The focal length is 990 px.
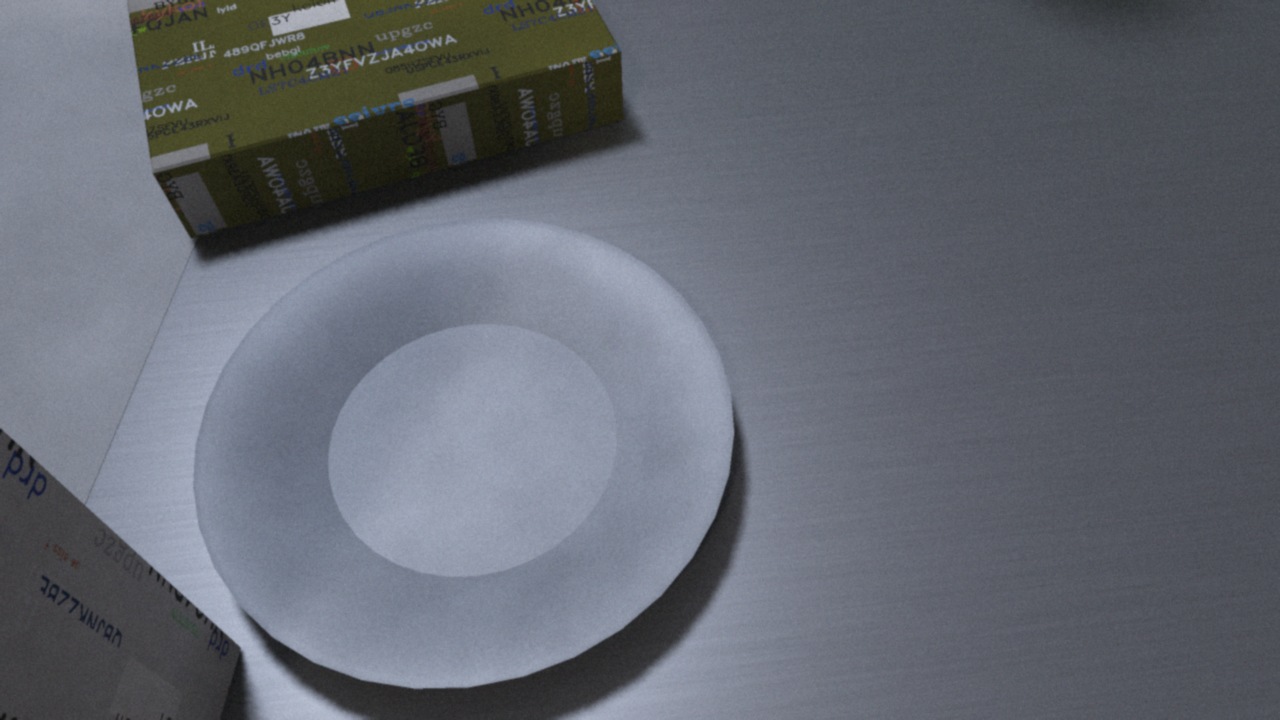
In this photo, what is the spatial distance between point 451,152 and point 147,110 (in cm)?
9.7

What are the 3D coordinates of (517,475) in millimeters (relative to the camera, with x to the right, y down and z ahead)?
(-34, 32, 275)

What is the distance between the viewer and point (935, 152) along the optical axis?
34.9cm

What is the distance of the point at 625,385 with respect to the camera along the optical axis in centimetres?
28.8

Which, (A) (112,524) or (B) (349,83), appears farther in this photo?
(B) (349,83)

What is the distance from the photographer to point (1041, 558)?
26.4cm

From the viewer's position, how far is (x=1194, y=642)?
25.1 cm

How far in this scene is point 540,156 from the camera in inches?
13.79

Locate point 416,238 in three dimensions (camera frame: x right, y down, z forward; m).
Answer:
(-0.070, -0.038, 0.308)

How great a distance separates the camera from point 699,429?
271 millimetres

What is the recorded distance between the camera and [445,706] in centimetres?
24.4

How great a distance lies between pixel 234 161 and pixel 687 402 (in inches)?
6.44

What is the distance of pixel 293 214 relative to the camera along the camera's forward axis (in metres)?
0.336

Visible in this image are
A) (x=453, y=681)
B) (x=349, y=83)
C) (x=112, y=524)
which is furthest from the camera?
(x=349, y=83)

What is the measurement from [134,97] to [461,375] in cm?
18.7

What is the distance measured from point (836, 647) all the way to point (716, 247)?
0.135 metres

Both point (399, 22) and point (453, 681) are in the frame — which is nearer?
point (453, 681)

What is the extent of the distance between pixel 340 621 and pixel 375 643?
0.037 ft

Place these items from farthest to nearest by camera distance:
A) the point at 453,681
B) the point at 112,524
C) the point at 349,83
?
the point at 349,83
the point at 112,524
the point at 453,681

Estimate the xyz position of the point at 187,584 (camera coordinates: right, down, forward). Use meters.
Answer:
(-0.120, 0.060, 0.263)

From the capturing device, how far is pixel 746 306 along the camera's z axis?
312 millimetres

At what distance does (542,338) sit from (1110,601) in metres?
0.173
